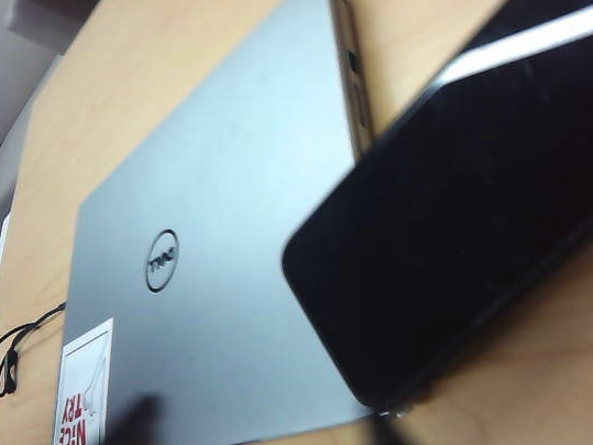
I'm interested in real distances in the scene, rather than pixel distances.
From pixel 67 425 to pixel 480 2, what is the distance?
37.4 centimetres

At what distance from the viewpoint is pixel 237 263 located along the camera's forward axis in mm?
256

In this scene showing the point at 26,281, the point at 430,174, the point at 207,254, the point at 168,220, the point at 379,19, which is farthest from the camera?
the point at 26,281

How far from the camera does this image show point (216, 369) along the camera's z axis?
0.811 feet

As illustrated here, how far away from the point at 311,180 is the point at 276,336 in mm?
71

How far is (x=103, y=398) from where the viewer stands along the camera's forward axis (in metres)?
0.332

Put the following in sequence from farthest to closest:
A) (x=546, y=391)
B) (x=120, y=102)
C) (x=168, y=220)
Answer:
1. (x=120, y=102)
2. (x=168, y=220)
3. (x=546, y=391)

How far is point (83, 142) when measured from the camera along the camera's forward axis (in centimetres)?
59.9

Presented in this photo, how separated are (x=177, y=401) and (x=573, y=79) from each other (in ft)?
0.762

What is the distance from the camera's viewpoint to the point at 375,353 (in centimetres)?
16.8

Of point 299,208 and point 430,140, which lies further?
point 299,208

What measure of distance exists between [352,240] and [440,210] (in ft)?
0.113

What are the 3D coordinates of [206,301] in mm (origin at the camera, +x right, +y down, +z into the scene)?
(-48, 42, 269)

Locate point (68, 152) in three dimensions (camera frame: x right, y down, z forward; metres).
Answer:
(-0.284, -0.087, 0.635)

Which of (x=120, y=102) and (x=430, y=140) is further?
(x=120, y=102)

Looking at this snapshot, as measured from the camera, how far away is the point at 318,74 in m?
0.245

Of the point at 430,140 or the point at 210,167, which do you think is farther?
the point at 210,167

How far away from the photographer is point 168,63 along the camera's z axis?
1.495 ft

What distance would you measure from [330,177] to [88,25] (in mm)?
665

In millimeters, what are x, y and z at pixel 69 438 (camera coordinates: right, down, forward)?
(-158, 151, 358)

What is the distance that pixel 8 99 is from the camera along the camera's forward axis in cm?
311.7

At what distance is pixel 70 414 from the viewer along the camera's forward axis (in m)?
0.367

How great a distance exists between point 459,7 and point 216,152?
6.13 inches
